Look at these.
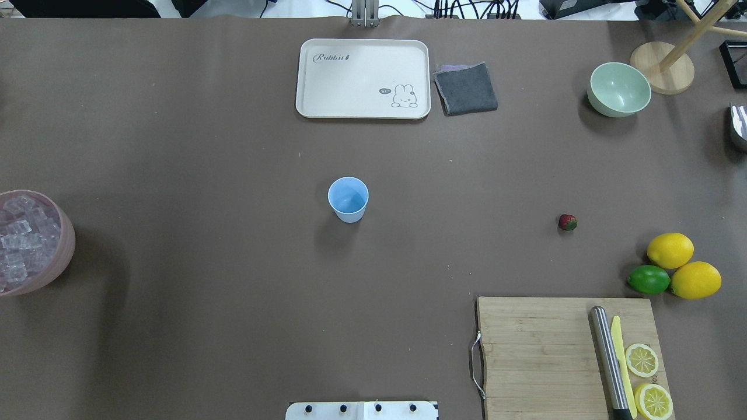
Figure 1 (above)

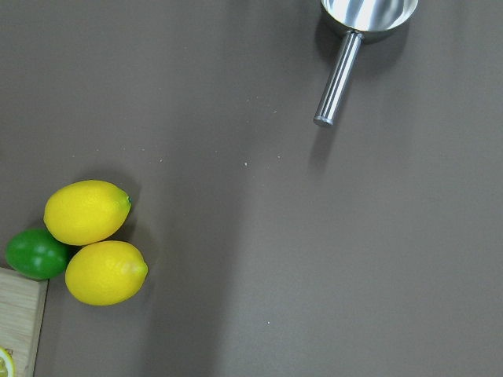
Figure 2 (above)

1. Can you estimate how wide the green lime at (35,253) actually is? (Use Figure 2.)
0.063 meters
